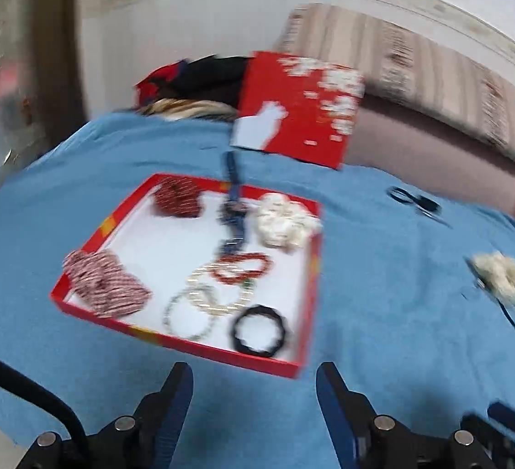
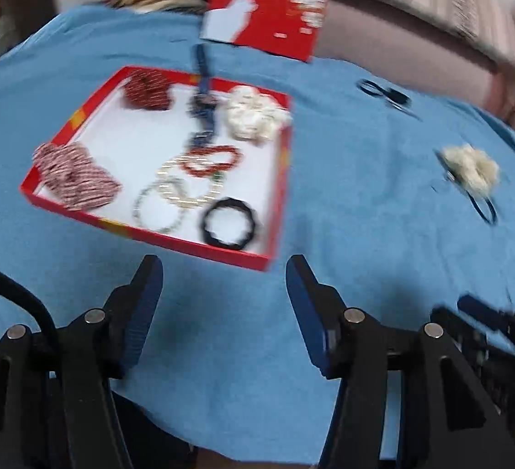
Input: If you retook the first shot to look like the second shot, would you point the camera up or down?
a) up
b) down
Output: b) down
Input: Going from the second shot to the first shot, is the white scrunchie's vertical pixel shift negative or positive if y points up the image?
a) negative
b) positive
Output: a) negative
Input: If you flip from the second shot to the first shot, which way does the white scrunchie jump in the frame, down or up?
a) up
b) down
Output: b) down
